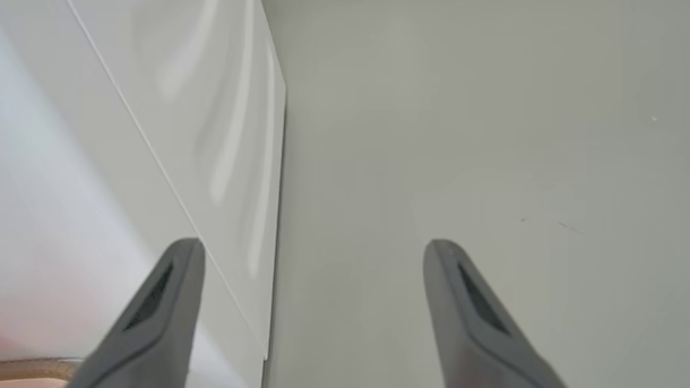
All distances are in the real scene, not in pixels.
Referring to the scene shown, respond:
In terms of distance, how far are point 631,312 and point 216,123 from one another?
0.357 metres

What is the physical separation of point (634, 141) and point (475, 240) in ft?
0.654

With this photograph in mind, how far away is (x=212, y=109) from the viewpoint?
0.421 metres

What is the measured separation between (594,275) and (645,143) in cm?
17.9

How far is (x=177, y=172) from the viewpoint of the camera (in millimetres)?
341

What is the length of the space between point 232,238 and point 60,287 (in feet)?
0.490

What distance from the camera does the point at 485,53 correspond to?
0.757 meters

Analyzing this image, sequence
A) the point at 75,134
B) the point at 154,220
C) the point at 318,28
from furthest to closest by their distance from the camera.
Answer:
1. the point at 318,28
2. the point at 154,220
3. the point at 75,134

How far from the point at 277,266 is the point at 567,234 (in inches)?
10.82

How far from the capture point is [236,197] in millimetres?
460

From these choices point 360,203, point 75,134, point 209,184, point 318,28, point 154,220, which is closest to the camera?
point 75,134

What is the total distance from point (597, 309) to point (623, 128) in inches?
9.10

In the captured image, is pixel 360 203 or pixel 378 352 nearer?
pixel 378 352

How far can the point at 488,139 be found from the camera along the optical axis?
2.096ft

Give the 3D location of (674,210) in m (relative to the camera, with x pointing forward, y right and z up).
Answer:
(0.519, 0.291, -0.016)

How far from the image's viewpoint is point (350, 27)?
890 mm

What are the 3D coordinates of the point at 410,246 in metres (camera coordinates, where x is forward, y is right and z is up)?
(0.550, 0.063, -0.051)

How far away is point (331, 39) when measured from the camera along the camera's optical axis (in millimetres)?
876

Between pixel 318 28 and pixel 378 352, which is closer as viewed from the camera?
pixel 378 352

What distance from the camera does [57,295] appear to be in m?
0.311

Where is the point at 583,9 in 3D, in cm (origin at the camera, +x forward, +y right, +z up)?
(78.2, 31.7, 24.5)

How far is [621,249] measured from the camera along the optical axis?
50.2cm
